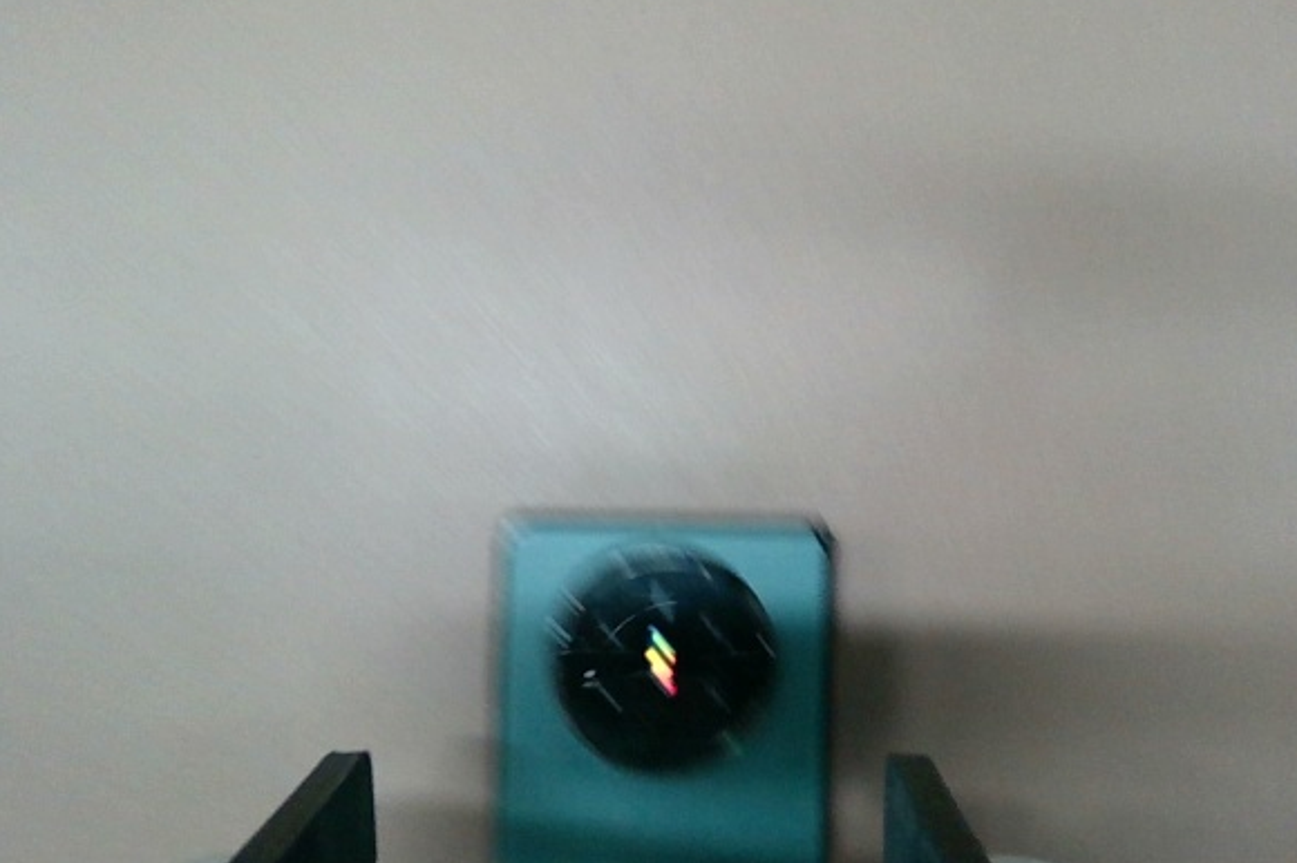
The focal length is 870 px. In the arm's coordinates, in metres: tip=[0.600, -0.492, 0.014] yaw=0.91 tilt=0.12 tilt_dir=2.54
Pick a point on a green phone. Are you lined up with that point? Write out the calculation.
Green phone: at (660, 839)
Going straight down, the gripper lands at: (634, 751)
Offset right in the picture ≈ 0.005 m
Offset up in the picture ≈ -0.019 m
Picture right, in the arm's axes = (cos(yaw), sin(yaw)) = (cos(0.91), sin(0.91)) = (0.614, 0.790)
Picture up, in the arm's axes = (-sin(yaw), cos(yaw)) = (-0.790, 0.614)
Move = offset right · picture right + offset up · picture up = 0.005 · (0.614, 0.790) + (-0.019) · (-0.790, 0.614) = (0.018, -0.008) m
New position = tip + move = (0.600, -0.492) + (0.018, -0.008) = (0.618, -0.500) m
Length of the move = √(0.018² + (-0.008)²) = 0.01970 m
Lined up (within 0.02 m)? 0.01970 < 0.02, so yes
